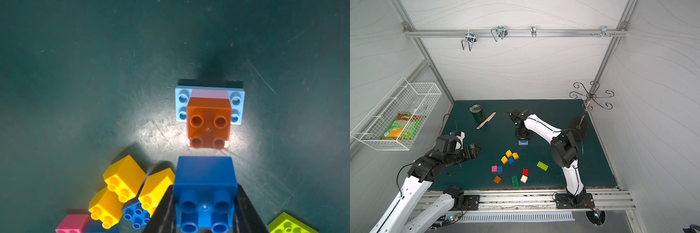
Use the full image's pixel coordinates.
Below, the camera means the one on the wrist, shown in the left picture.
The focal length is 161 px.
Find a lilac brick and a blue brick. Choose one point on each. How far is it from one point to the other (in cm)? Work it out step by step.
Lilac brick: pixel (209, 92), depth ≈ 13.8 cm
Blue brick: pixel (204, 173), depth ≈ 8.2 cm
Offset in the image plane ≈ 4.3 cm
Depth offset = 13.8 - 8.2 = 5.6 cm
Total distance = √(offset in the image plane² + depth offset²) = √(4.3² + 5.6²) = 7.1 cm
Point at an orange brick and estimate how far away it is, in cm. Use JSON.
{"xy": [208, 122], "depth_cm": 11.2}
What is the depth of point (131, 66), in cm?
15.0
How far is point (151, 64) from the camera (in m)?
0.149
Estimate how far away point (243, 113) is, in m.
0.162
